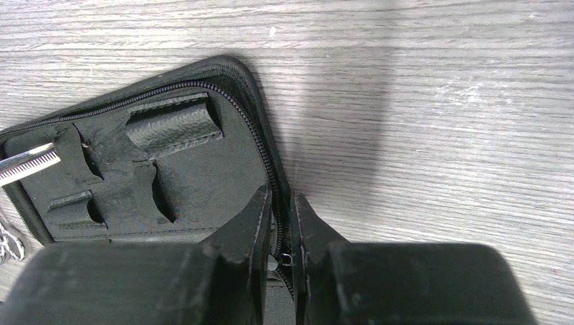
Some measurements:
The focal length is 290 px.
What is the distance between the camera and the spot at pixel <531, 17>? [cm] Round it. Reply in plain English.
Answer:
10 centimetres, roughly.
Range to the spot at pixel <374, 59>? [cm] Round it. Reply in plain English.
Answer:
The depth is 12 centimetres.
Give the depth of the spot at pixel <24, 18> relative to the camera. [cm] Round it. Reply in plain English.
Answer:
17 centimetres from the camera.
Which of the spot at pixel <473, 204> and the spot at pixel <255, 170> is at the greater distance from the camera? Reply in plain English.
Answer:
Probably the spot at pixel <255, 170>.
Range to the spot at pixel <366, 21>? [cm] Round it. Reply in plain English.
Answer:
Close to 11 centimetres.
What's the depth of the spot at pixel <560, 213> in this frame? [cm] Round it. Reply in plain English.
Answer:
Approximately 12 centimetres.
Give the 3D distance separating the spot at pixel <560, 213> and the spot at pixel <531, 17>. [cm] Round it. Reply in plain English.
Answer:
Somewhere around 8 centimetres.
If I drew a straight line from the spot at pixel <255, 170> to the spot at pixel <366, 21>, how long would it be? [cm] Round it. Reply in plain English.
Answer:
It comes to 9 centimetres.
